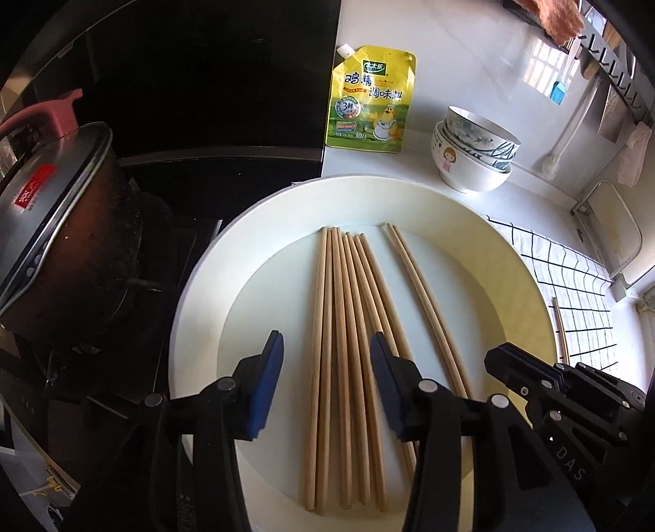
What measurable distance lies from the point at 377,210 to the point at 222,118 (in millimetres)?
250

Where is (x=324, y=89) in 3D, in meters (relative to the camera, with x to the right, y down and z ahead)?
(-0.004, -0.227, 0.247)

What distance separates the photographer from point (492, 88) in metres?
0.254

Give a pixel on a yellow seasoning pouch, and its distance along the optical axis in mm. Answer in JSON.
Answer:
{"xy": [373, 102], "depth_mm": 303}

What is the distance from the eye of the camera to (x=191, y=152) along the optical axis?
31.6 cm

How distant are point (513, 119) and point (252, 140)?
45.0 cm

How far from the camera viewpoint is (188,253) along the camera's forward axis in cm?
22.5

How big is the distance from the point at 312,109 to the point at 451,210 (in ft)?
0.700

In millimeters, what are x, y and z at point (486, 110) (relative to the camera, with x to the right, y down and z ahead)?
(270, -278, 292)

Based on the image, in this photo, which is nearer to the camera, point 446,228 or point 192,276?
point 192,276

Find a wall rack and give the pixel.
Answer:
(606, 61)

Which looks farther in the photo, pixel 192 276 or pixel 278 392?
pixel 278 392

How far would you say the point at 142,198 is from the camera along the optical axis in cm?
19.6

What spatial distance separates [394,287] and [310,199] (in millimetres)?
103

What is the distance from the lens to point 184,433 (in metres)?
0.062

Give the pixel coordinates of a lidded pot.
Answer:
[57,229]

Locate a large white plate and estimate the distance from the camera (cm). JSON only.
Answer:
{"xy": [205, 295], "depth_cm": 14.8}

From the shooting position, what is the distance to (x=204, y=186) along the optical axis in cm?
28.7

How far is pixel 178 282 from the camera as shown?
19.4cm

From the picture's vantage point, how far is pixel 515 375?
104 mm

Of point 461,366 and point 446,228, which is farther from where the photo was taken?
point 446,228
